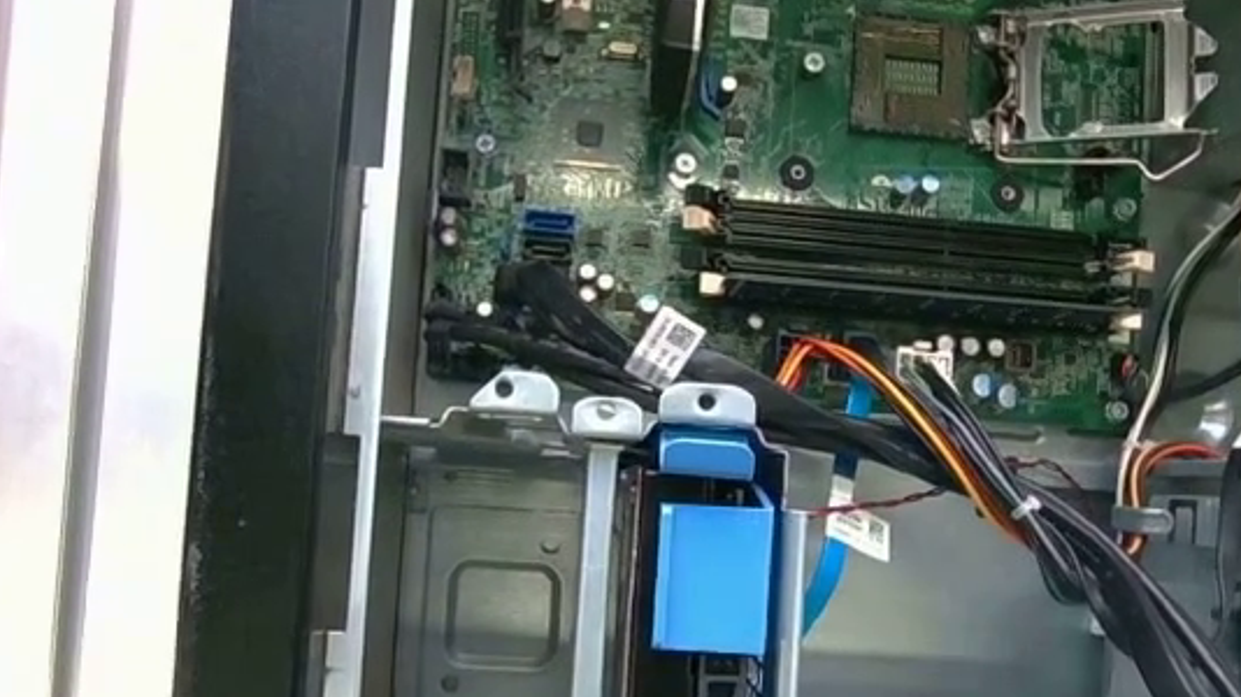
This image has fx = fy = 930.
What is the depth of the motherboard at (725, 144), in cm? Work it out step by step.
Physical span ≈ 22.8 cm
Edge pixels: (442, 139), (1113, 153)
Span in pixels = √((1113 − 442)² + (153 − 139)²) = 671 px
Depth = focal length × physical span ÷ span in pixels = 930 × 22.8 ÷ 671 = 31.6 cm
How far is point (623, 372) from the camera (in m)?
0.25
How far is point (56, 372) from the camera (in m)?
0.31
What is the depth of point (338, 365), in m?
0.15
